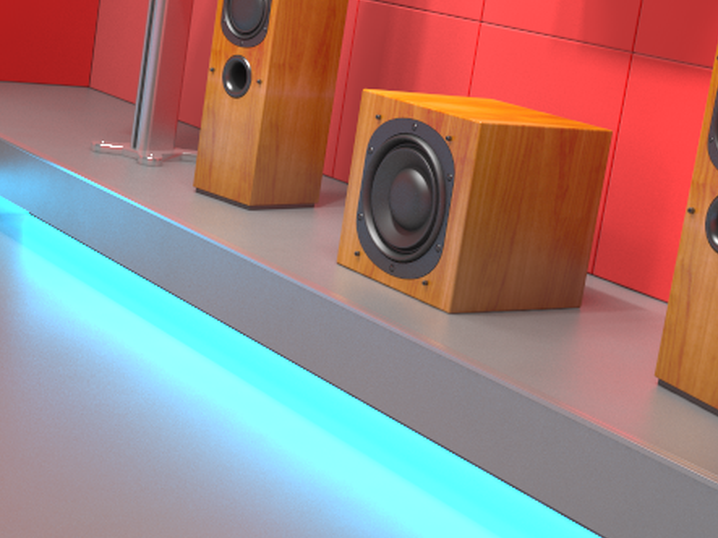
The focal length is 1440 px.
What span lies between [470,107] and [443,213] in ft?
0.86

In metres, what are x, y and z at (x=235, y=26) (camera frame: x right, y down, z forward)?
(-0.29, -0.56, 3.31)

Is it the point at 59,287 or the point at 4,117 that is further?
the point at 4,117

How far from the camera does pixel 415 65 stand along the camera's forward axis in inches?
144

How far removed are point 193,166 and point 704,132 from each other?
181cm

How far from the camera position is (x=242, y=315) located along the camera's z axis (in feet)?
9.43

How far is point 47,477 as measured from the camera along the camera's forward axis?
2.28 m

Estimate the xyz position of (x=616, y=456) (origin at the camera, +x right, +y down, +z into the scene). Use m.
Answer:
(0.37, 0.27, 2.09)

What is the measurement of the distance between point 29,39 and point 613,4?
2470 mm

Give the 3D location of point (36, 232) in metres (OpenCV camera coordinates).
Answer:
(-0.87, -0.10, 3.89)

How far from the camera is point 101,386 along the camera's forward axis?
2737 millimetres

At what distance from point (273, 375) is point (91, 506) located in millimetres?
818

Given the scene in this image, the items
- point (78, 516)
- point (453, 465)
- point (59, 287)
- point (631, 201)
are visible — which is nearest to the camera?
point (78, 516)

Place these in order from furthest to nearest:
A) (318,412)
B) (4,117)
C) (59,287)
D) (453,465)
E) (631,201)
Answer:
(4,117), (59,287), (631,201), (318,412), (453,465)

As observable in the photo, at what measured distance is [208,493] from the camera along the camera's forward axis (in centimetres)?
231

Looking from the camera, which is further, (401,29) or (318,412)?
(401,29)

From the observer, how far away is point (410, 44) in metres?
3.68

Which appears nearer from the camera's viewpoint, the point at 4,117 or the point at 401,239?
the point at 401,239

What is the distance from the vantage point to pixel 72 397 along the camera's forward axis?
8.70 ft

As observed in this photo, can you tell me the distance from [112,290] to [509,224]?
1148mm

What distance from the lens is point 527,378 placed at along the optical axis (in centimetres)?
232

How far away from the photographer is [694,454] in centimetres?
206

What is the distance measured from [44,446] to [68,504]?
0.24 m
